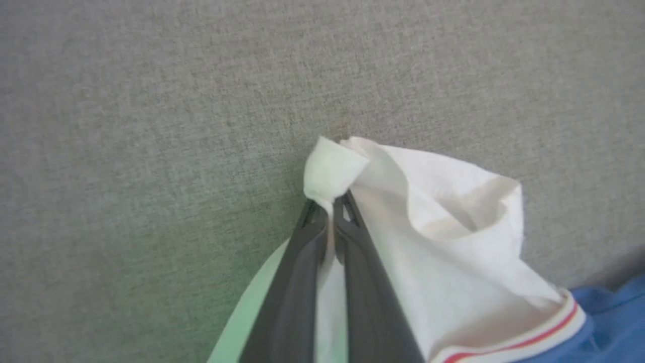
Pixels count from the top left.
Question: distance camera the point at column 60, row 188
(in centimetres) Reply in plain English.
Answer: The point at column 60, row 188 sits 8.6 cm from the camera.

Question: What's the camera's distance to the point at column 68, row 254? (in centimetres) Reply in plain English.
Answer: From where the picture was taken, the point at column 68, row 254 is about 8.6 cm away.

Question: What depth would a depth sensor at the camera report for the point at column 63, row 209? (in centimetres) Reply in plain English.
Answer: In this image, the depth of the point at column 63, row 209 is roughly 8.6 cm.

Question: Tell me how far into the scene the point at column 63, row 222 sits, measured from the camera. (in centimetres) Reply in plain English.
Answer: Along the camera's viewing axis, the point at column 63, row 222 is 8.5 cm out.

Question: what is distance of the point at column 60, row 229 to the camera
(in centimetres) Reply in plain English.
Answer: From the look of it, the point at column 60, row 229 is 8.5 cm from the camera.

